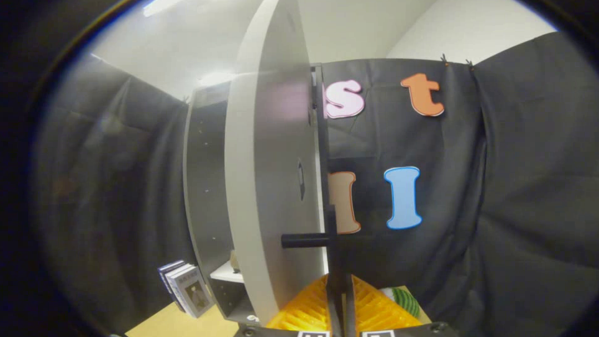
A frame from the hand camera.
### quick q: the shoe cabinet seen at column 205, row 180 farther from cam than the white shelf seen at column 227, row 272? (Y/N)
Y

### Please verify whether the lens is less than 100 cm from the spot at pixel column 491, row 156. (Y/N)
Y

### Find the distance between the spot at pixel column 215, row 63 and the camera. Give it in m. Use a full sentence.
Relative to the camera, the spot at pixel column 215, row 63 sits at a depth of 1.784 m.

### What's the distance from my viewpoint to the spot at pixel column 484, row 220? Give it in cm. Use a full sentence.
The distance between the lens and the spot at pixel column 484, row 220 is 53.7 cm.

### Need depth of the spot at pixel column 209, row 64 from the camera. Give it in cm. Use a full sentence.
In this image, the depth of the spot at pixel column 209, row 64 is roughly 181.0 cm.

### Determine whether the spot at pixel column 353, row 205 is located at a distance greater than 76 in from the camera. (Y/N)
N

